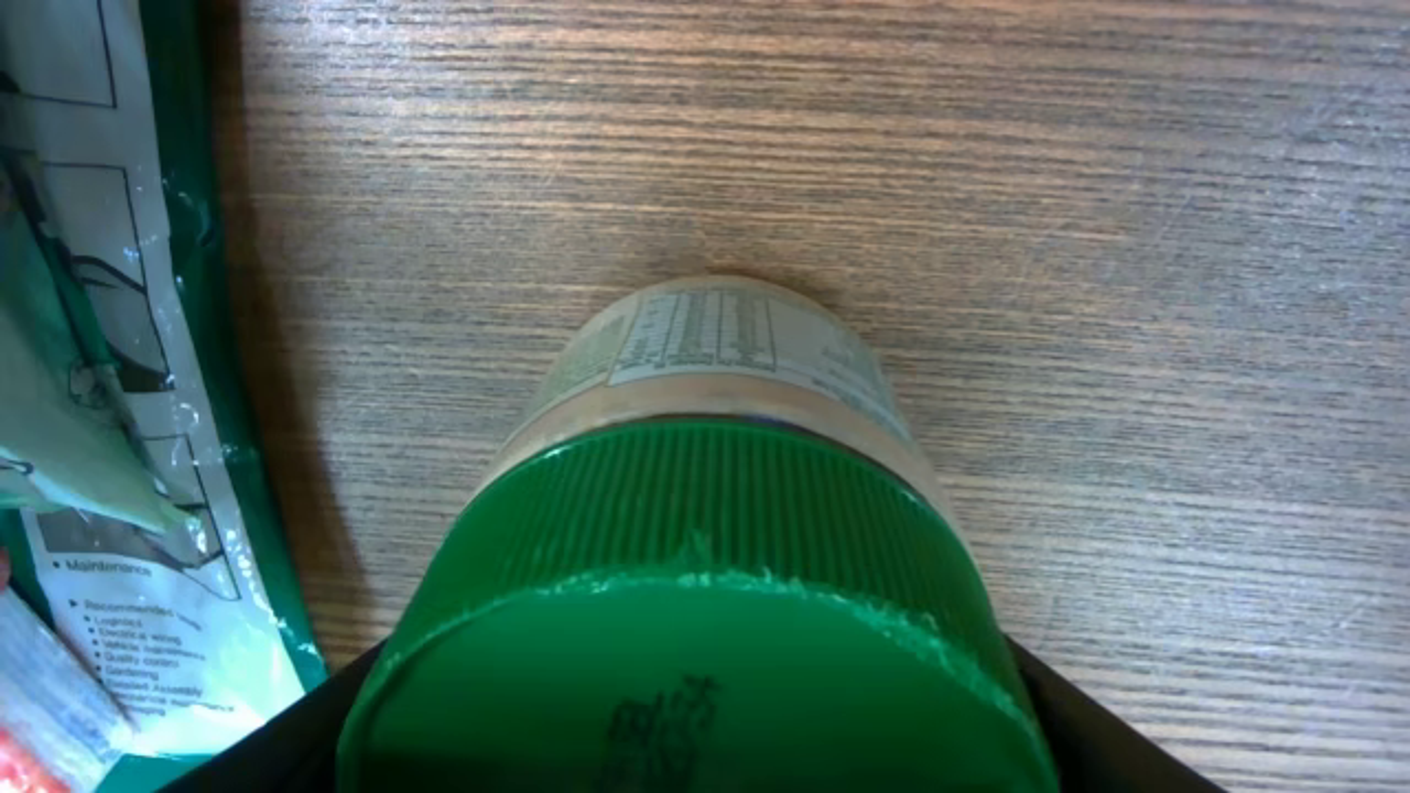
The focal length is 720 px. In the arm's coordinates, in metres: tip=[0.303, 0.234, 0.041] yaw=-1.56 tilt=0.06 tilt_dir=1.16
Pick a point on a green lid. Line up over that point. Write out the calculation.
Green lid: at (697, 624)
Going straight down, the gripper lands at: (714, 465)
Error right in the picture ≈ 0.002 m
Error up in the picture ≈ 0.027 m (measured parallel to the ground, though from here the point appears below the landing spot)
Picture right, in the arm's axes = (cos(yaw), sin(yaw)) = (cos(-1.56), sin(-1.56)) = (0.011, -1.000)
Picture up, in the arm's axes = (-sin(yaw), cos(yaw)) = (1.000, 0.011)
Move = error right × picture right + error up × picture up = 0.002 × (0.011, -1.000) + 0.027 × (1.000, 0.011) = (0.027, -0.002) m
Target = tip + move = (0.303, 0.234) + (0.027, -0.002) = (0.330, 0.232) m
Length of the move = √(0.027² + (-0.002)²) = 0.027 m
Lined up already (within 0.02 m)? 0.027 ≥ 0.02, so no
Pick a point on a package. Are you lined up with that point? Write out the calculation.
Package: at (155, 571)
Going straight down, the gripper lands at: (714, 465)
Error right in the picture ≈ -0.120 m
Error up in the picture ≈ -0.027 m
Picture right, in the arm's axes = (cos(yaw), sin(yaw)) = (cos(-1.56), sin(-1.56)) = (0.011, -1.000)
Picture up, in the arm's axes = (-sin(yaw), cos(yaw)) = (1.000, 0.011)
Move = error right × picture right + error up × picture up = -0.120 × (0.011, -1.000) + (-0.027) × (1.000, 0.011) = (-0.028, 0.120) m
Target = tip + move = (0.303, 0.234) + (-0.028, 0.120) = (0.275, 0.354) m
Length of the move = √((-0.028)² + 0.120²) = 0.123 m
Lined up (within 0.02 m)? 0.123 ≥ 0.02, so no
